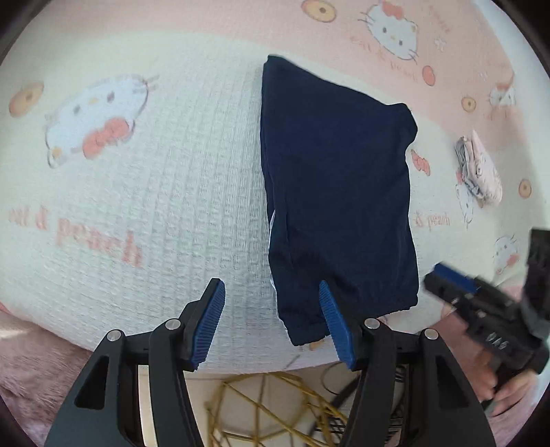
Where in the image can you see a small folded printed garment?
(478, 172)

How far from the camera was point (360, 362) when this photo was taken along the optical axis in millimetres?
62

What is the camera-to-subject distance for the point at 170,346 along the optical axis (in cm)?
6.4

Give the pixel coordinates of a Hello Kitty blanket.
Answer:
(165, 193)
